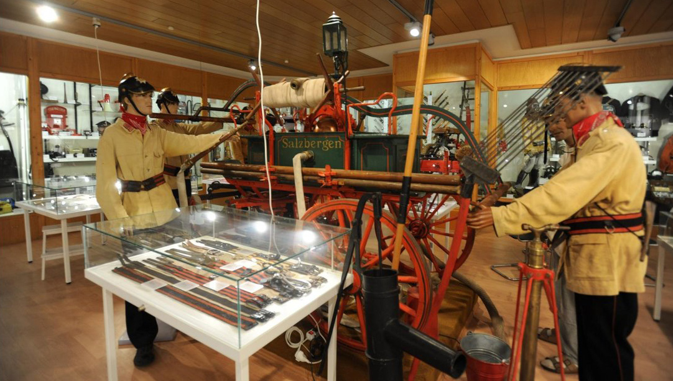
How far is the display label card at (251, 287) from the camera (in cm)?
163.7
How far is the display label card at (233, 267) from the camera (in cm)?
168.5
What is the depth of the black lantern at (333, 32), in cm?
284.0
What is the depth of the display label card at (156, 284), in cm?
180.9
